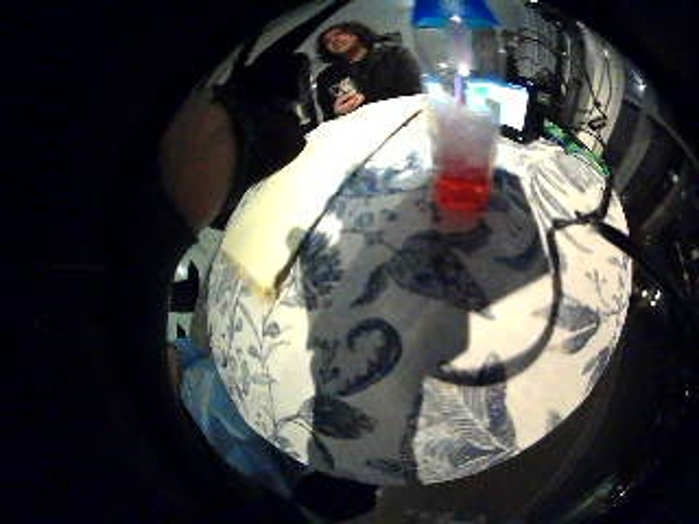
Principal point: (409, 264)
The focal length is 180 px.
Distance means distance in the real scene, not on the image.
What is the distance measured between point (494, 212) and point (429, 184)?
0.077 m

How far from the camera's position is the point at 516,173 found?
16.5 cm

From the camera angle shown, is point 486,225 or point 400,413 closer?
point 400,413

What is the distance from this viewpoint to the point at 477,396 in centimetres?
8.7

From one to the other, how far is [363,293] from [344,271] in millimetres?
31

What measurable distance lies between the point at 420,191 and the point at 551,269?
0.145m

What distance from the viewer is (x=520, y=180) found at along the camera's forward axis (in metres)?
0.160

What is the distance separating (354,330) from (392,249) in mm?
73

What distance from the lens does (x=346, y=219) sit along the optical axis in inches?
7.28

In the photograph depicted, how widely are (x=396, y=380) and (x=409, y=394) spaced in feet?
0.042

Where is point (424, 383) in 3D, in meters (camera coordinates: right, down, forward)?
(0.010, 0.078, 0.101)

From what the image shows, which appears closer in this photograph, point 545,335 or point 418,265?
point 545,335

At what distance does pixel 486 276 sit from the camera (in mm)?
124

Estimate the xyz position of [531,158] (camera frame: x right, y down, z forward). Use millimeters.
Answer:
(165, -143, 176)

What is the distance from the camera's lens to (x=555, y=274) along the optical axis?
0.355 feet

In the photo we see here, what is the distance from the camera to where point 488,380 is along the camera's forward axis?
9.1 cm

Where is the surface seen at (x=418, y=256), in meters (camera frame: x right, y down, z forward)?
(0.007, -0.006, 0.144)

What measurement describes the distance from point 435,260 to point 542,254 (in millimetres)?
89

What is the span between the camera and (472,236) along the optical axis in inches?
5.55

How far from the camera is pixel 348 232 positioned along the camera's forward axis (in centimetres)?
17.5

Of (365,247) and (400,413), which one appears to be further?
(365,247)
